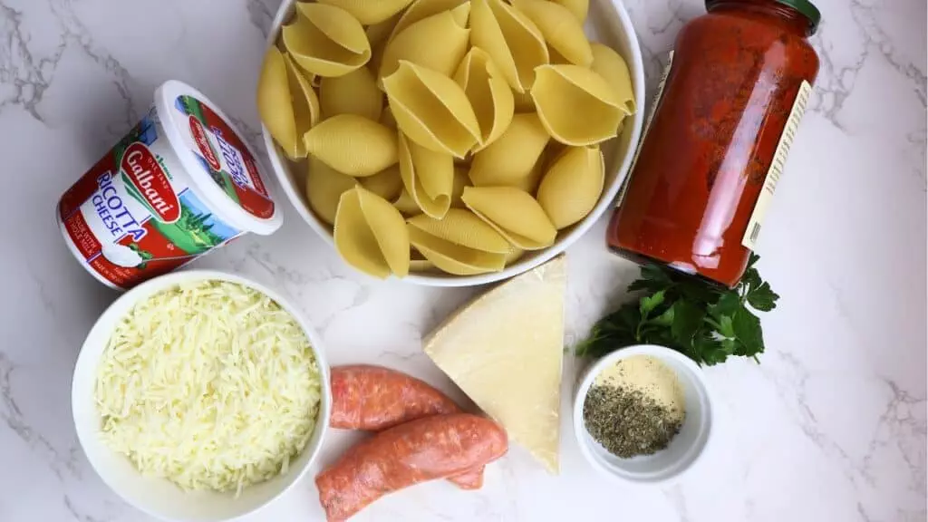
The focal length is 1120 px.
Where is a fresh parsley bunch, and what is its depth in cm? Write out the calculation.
Pixel: (688, 317)
Edges: (575, 348), (775, 305)
Span in the image = sqrt((775 - 575)^2 + (348 - 305)^2) = 205 px
True span ≈ 13.0 cm
Distance from the camera = focal length * true span / span in the image = 1120 * 13.0 / 205 = 71.0 cm
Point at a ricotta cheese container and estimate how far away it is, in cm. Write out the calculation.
Pixel: (165, 193)
Edges: (74, 255), (243, 141)
Span in the image = sqrt((243 - 74)^2 + (255 - 141)^2) = 204 px
True span ≈ 11.3 cm
Distance from the camera = focal length * true span / span in the image = 1120 * 11.3 / 204 = 62.0 cm
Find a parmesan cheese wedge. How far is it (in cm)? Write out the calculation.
Pixel: (511, 356)
Edges: (504, 284), (552, 473)
Span in the image = sqrt((552 - 504)^2 + (473 - 284)^2) = 195 px
True span ≈ 12.7 cm
Distance from the camera = focal length * true span / span in the image = 1120 * 12.7 / 195 = 72.9 cm
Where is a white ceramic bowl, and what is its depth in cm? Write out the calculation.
Pixel: (160, 488)
Edges: (91, 330), (261, 507)
Span in the image = sqrt((261 - 91)^2 + (507 - 330)^2) = 245 px
True span ≈ 14.6 cm
Distance from the camera = focal length * true span / span in the image = 1120 * 14.6 / 245 = 66.7 cm
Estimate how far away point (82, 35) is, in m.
0.716
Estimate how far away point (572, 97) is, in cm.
63.0
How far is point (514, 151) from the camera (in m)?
0.630
